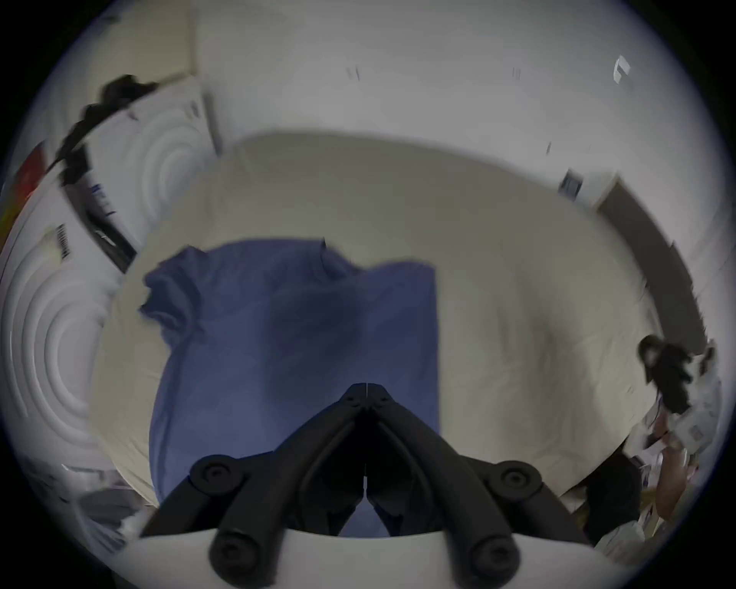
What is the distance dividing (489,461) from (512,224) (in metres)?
0.517

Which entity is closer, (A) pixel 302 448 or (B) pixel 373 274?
(A) pixel 302 448

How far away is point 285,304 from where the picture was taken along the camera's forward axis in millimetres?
273

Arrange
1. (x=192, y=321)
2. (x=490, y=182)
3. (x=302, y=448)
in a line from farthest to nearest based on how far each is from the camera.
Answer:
(x=490, y=182) → (x=192, y=321) → (x=302, y=448)

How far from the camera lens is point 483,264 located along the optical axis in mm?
365

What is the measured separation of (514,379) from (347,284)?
0.946 feet

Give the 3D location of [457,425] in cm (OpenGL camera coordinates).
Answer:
(11.3, -16.6, -23.0)

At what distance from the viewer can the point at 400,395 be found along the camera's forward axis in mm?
234

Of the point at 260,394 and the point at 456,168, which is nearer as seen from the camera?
the point at 260,394

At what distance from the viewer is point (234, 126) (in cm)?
65.2

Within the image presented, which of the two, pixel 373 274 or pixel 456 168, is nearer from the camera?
pixel 373 274

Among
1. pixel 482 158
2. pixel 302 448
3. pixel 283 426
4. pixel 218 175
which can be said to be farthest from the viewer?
pixel 482 158

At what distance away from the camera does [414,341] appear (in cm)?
27.1

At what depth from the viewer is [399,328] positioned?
0.274 metres

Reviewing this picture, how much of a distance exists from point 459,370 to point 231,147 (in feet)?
2.865

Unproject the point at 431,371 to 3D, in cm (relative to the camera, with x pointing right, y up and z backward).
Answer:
(8.0, -9.6, -25.8)

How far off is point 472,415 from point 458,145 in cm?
100.2

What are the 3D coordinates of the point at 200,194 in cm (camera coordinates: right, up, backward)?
(-40.8, 24.6, -38.6)

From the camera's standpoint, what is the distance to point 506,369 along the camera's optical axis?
0.273 m

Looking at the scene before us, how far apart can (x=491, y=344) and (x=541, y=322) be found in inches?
5.60

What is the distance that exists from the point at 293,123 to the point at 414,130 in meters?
0.511

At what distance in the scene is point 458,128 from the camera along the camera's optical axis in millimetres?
699

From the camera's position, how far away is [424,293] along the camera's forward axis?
303mm
